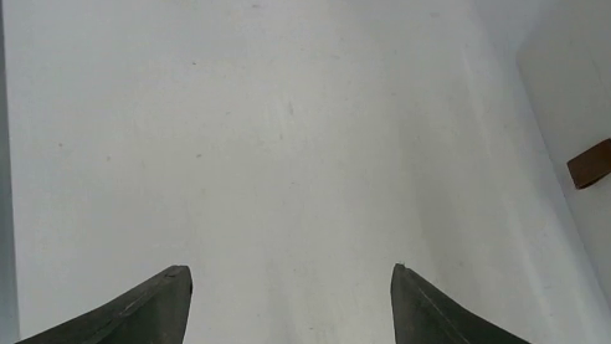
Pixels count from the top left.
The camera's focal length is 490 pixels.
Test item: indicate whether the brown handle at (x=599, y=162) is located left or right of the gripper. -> The lateral correction needed for the brown handle at (x=599, y=162) is to the right.
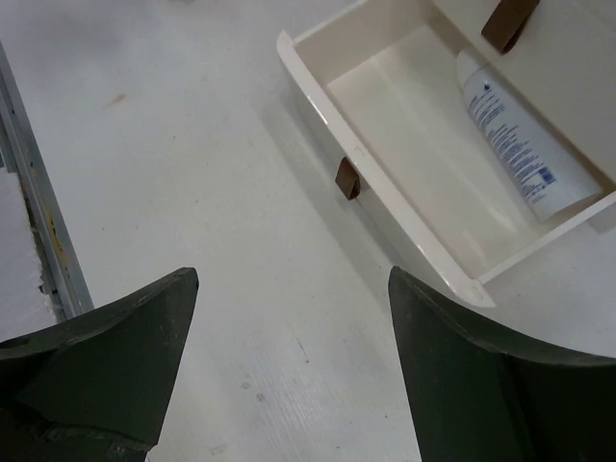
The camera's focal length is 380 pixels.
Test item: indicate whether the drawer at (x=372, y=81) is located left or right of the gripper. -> The lateral correction needed for the drawer at (x=372, y=81) is to the right.
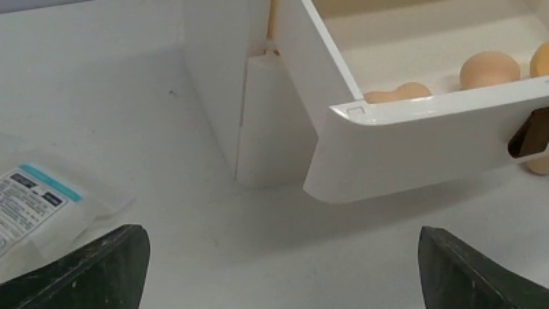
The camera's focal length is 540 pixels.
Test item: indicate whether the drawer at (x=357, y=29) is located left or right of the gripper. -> The lateral correction needed for the drawer at (x=357, y=29) is to the right.
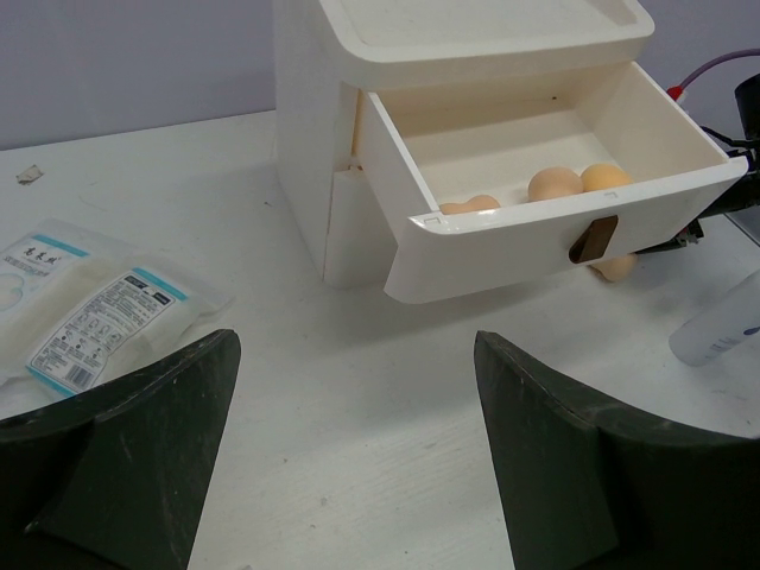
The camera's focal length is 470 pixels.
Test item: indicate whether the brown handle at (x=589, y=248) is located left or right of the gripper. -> The lateral correction needed for the brown handle at (x=589, y=248) is to the right.
